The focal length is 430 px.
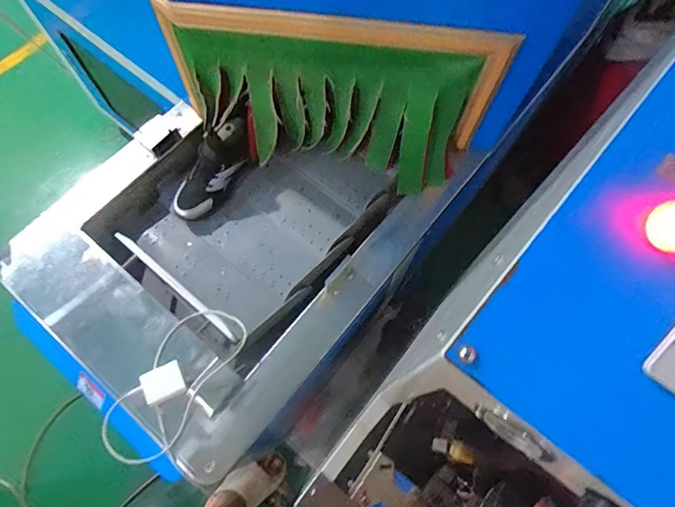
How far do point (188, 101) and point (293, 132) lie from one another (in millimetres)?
212

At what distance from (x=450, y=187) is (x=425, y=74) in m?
0.244

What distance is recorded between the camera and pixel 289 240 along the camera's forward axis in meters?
0.859

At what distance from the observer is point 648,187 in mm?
246

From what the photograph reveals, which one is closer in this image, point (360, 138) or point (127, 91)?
point (360, 138)

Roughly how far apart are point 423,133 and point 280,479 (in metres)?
1.027

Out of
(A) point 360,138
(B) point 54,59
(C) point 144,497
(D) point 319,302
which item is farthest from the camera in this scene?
(B) point 54,59

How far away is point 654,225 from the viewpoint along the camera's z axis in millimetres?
238

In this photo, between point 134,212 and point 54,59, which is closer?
point 134,212

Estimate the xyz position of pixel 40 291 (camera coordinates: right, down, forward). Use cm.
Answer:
(-51.7, 6.5, 74.9)

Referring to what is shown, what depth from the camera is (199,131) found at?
33.07 inches

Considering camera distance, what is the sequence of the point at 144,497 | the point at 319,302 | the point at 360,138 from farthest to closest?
the point at 144,497, the point at 360,138, the point at 319,302

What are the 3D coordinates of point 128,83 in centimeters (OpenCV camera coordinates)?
(-63.5, -51.5, 130.6)

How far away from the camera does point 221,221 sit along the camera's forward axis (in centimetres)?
86.2

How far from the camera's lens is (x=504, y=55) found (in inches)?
26.28

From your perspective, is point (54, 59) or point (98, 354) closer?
point (98, 354)

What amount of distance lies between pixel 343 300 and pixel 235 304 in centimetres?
21.3

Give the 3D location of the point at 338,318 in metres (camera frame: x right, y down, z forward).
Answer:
(0.002, 0.115, 0.764)

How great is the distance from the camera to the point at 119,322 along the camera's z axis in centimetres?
75.8

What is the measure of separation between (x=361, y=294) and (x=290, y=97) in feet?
1.250

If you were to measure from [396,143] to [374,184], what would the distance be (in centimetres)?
9.2

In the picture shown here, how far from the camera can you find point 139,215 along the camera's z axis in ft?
2.753

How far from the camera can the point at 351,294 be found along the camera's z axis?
30.47 inches
